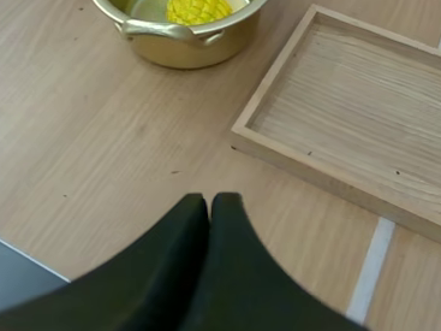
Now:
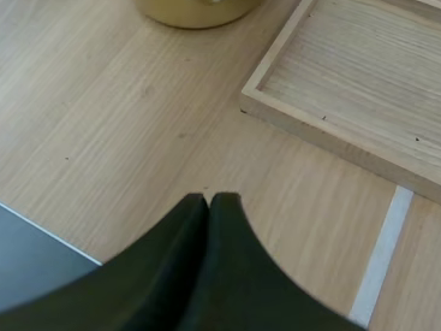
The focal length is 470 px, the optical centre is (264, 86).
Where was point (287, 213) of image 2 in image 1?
[276, 245]
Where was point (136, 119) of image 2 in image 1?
[131, 157]
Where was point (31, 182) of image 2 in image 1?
[31, 219]
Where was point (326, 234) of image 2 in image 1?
[313, 265]
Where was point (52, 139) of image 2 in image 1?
[50, 176]
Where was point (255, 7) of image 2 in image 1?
[244, 48]
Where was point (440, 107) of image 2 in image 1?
[419, 142]
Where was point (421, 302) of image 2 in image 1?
[403, 330]
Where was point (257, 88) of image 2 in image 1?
[246, 126]
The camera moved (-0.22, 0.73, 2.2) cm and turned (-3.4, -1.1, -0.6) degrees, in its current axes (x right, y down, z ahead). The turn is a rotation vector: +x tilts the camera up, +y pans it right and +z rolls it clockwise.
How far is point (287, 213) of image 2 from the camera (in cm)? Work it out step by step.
Same point in image 1: (276, 245)
Lens distortion: small
Without the rotation = (276, 245) rotated by (3.4, 1.1, 0.6) degrees = (283, 215)
Shift in x = 283 - 287 = -4 px, too small to triangulate
Depth by eye: about 31.6 cm
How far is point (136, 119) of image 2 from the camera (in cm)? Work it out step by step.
Same point in image 1: (131, 157)
Lens distortion: small
Without the rotation = (131, 157) rotated by (3.4, 1.1, 0.6) degrees = (141, 127)
Shift in y = 127 - 119 = 8 px, too small to triangulate
Depth by eye: about 35.4 cm
